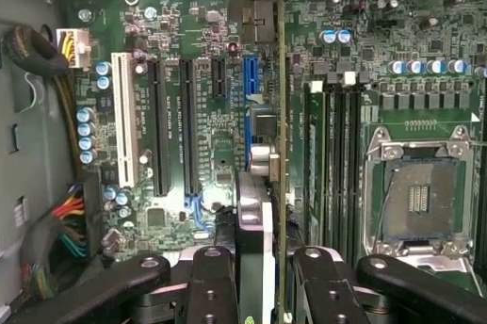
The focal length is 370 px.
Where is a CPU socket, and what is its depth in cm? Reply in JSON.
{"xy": [417, 180], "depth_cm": 25.3}
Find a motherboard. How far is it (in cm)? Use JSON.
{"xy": [406, 76], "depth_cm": 24.6}
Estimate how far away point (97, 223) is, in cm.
24.0
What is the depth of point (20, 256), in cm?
18.6
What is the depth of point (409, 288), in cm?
9.0
